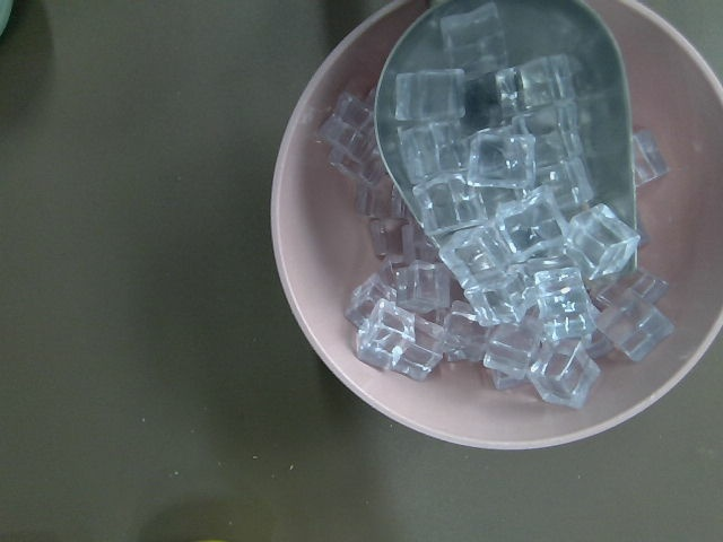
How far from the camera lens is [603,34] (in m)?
0.19

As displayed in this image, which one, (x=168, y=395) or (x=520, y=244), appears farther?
(x=168, y=395)

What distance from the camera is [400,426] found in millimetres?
326

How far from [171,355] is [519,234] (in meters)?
0.23

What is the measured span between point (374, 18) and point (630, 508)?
0.32 meters

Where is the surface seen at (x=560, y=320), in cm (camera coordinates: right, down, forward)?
(8.7, 2.2, 23.0)

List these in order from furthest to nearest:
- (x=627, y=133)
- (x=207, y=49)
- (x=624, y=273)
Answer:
(x=207, y=49) > (x=624, y=273) > (x=627, y=133)

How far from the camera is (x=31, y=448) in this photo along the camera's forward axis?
1.103ft

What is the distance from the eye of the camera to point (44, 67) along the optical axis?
12.59 inches

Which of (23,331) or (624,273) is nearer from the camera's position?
(624,273)

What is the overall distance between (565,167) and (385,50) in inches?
3.76

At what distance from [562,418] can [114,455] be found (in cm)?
27.3

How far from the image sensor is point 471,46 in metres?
0.22

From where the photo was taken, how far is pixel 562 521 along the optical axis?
0.33 m

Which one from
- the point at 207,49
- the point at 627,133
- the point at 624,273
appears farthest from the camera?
the point at 207,49

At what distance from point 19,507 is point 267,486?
6.48 inches

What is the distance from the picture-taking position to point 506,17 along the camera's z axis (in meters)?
0.21

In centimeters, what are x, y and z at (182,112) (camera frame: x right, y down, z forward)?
(-11.0, -9.6, 31.8)

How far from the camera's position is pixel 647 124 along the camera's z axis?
0.838 ft

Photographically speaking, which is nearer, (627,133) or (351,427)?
(627,133)

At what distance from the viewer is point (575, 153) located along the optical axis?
0.23 m

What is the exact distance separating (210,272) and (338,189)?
0.10m

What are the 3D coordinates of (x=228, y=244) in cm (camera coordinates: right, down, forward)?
(-8.3, -1.5, 32.3)
